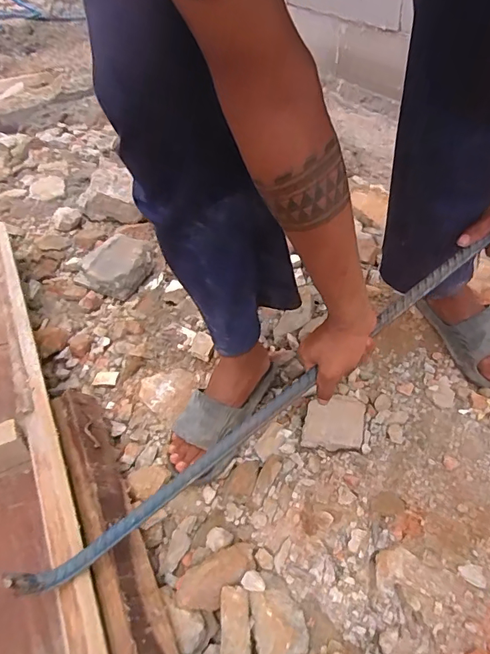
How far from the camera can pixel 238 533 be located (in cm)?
59.1

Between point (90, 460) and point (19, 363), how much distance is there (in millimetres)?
211

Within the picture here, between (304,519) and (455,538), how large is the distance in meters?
0.194

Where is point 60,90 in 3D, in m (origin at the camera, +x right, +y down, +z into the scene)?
(-0.709, -0.932, 1.828)

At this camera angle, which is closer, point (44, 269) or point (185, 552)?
point (185, 552)

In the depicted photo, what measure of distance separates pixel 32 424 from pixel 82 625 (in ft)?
0.935

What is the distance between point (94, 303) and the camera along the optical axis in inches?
39.39

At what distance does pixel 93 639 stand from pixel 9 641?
0.116m

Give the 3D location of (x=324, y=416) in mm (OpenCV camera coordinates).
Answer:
(125, 137, 656)

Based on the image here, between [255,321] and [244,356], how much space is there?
0.067m

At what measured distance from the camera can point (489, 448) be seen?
0.619 meters

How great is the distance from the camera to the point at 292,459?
634 millimetres

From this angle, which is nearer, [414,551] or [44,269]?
[414,551]

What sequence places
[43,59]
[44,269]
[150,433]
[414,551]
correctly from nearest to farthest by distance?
[414,551] → [150,433] → [44,269] → [43,59]

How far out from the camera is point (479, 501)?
56.0cm

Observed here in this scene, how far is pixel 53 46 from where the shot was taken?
7.596ft

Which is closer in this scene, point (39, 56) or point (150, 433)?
point (150, 433)

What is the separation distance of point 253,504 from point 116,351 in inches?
16.91

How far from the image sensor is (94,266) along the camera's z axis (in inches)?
39.47

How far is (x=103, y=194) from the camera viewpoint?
45.72 inches

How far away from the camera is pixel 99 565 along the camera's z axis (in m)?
0.531

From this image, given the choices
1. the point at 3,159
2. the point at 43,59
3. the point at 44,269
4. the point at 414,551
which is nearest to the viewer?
the point at 414,551

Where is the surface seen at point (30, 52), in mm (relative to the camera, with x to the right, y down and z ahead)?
(-1005, -1316, 2243)
